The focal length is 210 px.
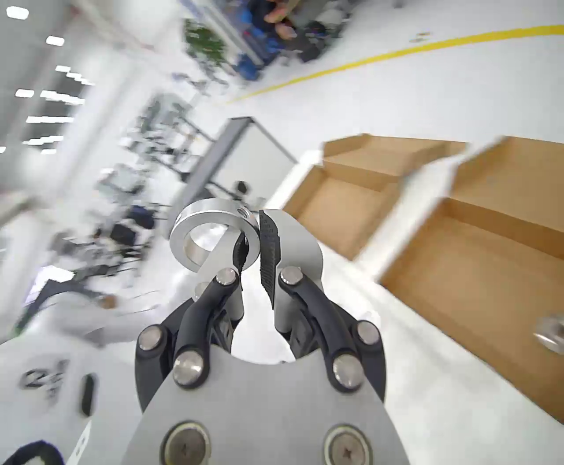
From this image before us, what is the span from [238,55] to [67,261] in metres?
5.55

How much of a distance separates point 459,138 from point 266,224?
1596 millimetres

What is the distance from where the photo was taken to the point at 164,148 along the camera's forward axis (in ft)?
14.00

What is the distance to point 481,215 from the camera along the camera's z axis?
352 mm

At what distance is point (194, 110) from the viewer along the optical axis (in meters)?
4.58

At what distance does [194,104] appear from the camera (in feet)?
15.71

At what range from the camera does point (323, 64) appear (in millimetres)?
2886

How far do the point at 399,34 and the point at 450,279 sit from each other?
107.88 inches

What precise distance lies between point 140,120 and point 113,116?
2.198 ft

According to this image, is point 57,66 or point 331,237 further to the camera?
point 57,66

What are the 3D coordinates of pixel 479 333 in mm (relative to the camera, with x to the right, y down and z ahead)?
(342, 175, 317)

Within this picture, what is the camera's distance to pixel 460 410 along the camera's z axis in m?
0.29

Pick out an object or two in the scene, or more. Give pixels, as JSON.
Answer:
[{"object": "metal ring", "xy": [210, 208]}]

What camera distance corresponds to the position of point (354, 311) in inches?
19.11

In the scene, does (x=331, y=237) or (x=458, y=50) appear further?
(x=458, y=50)

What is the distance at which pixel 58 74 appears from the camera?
374.6 centimetres

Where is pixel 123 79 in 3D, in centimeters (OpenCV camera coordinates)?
(-308.8, -306.8, 421.1)

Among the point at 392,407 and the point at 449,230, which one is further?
the point at 449,230
